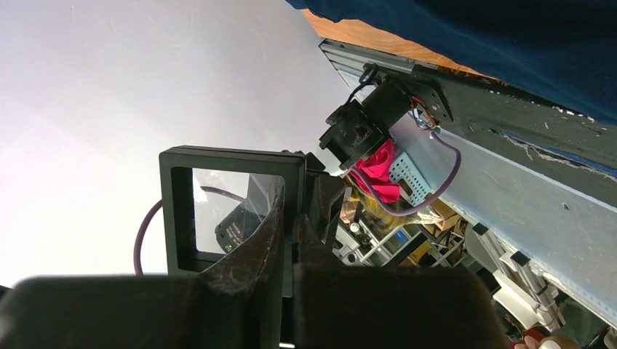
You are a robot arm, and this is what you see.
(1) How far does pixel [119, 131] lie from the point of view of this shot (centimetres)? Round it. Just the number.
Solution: 67
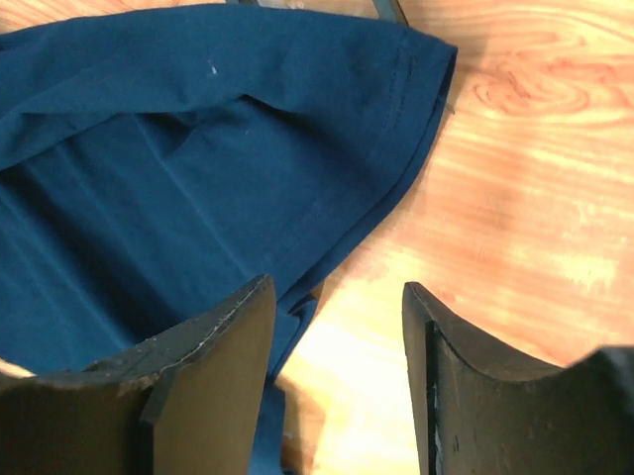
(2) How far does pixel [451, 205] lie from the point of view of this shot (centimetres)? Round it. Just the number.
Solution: 20
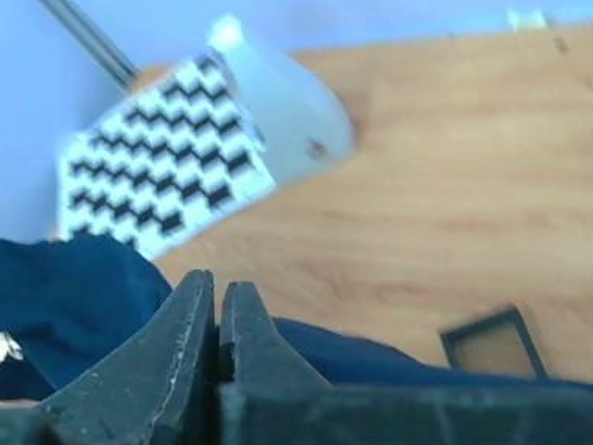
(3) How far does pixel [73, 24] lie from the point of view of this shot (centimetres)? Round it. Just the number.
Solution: 104
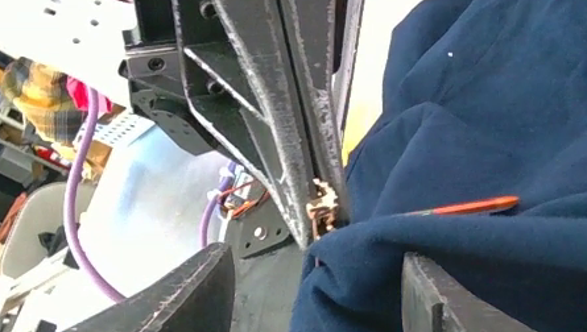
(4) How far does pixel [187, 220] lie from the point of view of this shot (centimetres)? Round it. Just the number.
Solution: 61
